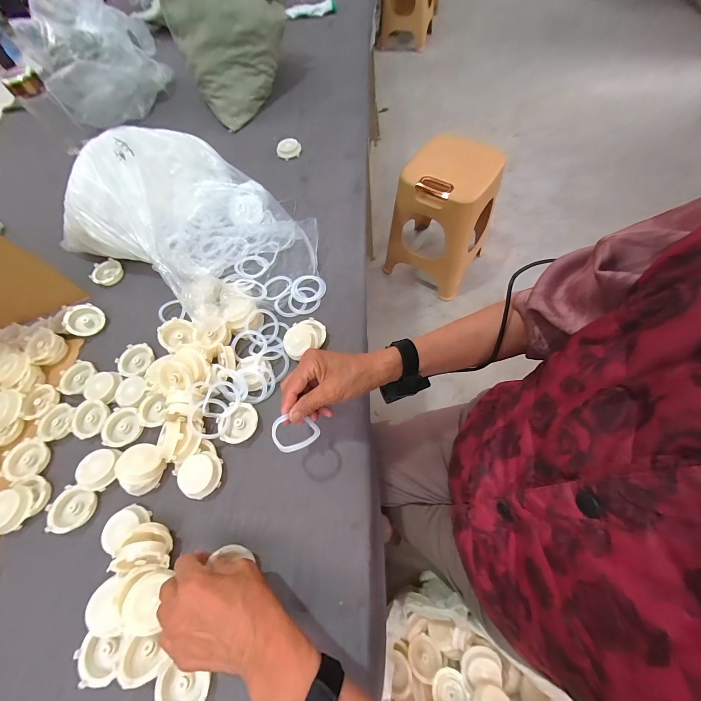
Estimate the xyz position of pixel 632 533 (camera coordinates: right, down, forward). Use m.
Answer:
(0.161, 0.104, 0.174)

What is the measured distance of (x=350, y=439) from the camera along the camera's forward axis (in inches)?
17.11

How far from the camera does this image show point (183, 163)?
60.5cm

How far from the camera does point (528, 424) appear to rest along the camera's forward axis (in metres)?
0.274

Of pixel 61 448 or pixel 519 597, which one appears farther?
pixel 61 448

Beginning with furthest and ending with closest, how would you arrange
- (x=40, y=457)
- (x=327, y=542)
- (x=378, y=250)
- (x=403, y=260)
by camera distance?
(x=378, y=250), (x=403, y=260), (x=40, y=457), (x=327, y=542)

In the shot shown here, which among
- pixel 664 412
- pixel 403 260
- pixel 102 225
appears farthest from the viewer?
pixel 403 260

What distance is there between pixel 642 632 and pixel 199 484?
0.433 meters

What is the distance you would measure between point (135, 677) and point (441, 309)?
1294 millimetres

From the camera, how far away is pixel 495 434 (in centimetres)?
32.4

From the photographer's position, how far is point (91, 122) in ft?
2.892

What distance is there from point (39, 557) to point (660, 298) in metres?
0.705

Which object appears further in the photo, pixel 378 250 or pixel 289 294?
pixel 378 250

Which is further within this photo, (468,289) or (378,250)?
(378,250)

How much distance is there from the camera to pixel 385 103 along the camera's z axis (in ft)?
6.639

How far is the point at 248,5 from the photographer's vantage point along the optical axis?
77.1cm

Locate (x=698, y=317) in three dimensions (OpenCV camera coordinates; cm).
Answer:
(19.6, -1.9, 17.2)

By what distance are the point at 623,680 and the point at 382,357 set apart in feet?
0.957

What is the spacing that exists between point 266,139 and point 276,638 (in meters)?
1.028

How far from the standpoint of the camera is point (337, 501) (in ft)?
1.301

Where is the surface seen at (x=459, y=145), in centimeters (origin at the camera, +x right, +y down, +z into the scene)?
(33.1, -62.4, 92.8)

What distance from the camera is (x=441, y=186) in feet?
3.276

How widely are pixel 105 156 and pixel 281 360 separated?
0.484 meters
